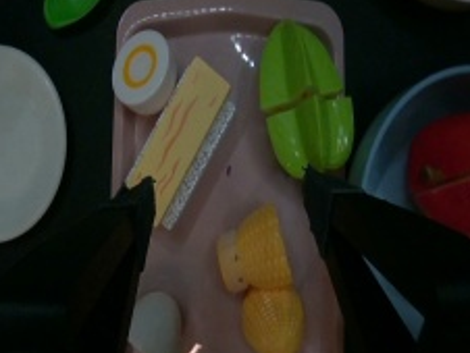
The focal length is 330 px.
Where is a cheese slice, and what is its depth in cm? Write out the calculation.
Position in the image: (177, 136)
Opposite edges: (155, 130), (197, 152)
Size in the image = sqrt((197 - 155)^2 + (152 - 130)^2) = 47 px
True size ≈ 2.8 cm
Distance from the camera = focal length * true size / size in the image = 330 * 2.8 / 47 = 19.7 cm
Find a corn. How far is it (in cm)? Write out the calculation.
Position in the image: (271, 320)
Opposite edges: (244, 326), (302, 326)
Size in the image = 302 - 244 = 58 px
True size ≈ 3.6 cm
Distance from the camera = focal length * true size / size in the image = 330 * 3.6 / 58 = 20.5 cm
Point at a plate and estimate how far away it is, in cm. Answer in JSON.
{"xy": [5, 127], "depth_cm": 23.4}
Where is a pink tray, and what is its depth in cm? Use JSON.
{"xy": [229, 28], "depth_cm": 23.2}
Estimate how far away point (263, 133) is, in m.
0.229
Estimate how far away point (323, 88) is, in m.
0.193
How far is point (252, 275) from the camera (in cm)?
20.1
